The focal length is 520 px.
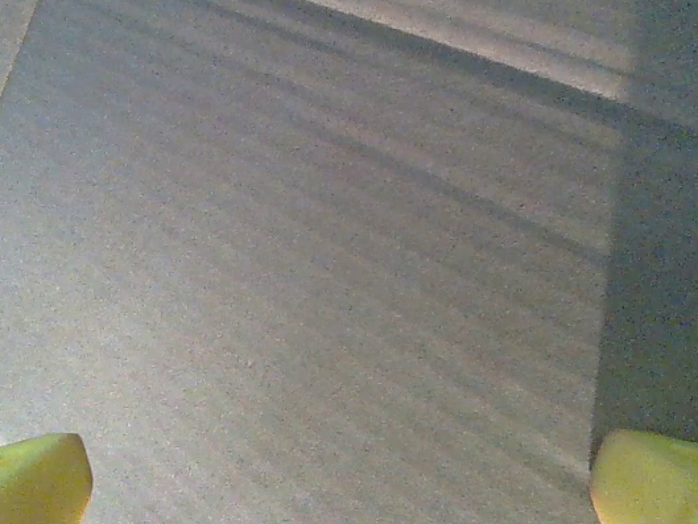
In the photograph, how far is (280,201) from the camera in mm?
125

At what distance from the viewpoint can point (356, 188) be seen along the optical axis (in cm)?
11.7

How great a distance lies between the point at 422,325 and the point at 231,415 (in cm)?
5.3

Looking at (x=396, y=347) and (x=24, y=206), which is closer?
(x=396, y=347)

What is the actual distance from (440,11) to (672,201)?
61 millimetres

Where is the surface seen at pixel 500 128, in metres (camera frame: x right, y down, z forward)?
(0.031, -0.027, 0.105)

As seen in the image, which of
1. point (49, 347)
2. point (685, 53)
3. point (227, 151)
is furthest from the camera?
point (49, 347)

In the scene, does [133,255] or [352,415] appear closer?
[352,415]

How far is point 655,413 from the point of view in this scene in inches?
3.57

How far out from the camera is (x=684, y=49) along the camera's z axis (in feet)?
0.31

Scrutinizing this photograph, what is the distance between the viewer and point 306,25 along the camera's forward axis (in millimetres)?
126

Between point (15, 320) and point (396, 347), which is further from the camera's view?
point (15, 320)

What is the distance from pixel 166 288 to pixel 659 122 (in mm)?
118

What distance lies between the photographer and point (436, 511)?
10.4 cm

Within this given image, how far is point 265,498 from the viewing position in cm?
11.9

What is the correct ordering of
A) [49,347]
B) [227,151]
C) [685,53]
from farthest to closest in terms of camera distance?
[49,347], [227,151], [685,53]

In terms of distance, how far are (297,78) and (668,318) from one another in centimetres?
9.5

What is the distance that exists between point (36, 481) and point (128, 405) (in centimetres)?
6.4

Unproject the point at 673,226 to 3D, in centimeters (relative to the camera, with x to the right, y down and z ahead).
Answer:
(5.7, -0.6, 9.2)

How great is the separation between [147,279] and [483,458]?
0.316 ft

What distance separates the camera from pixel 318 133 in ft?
0.40

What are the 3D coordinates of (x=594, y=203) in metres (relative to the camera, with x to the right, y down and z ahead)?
(0.046, -0.011, 0.097)

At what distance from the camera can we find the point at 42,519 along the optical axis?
7.8 centimetres
